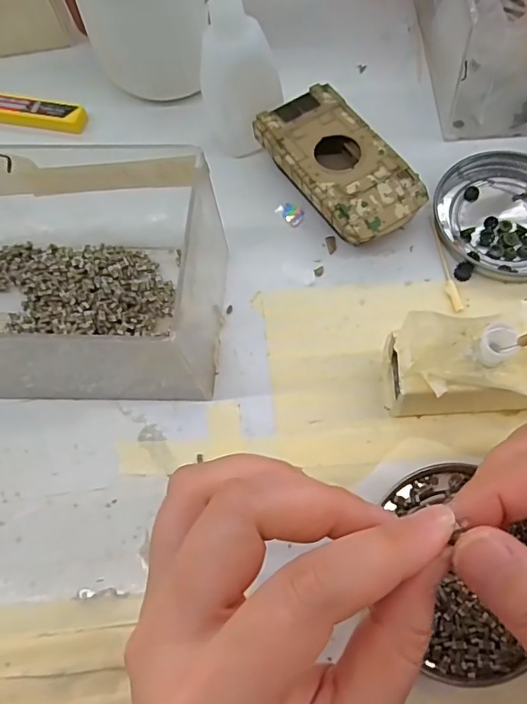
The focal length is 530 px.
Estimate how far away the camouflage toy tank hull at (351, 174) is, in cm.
28.4
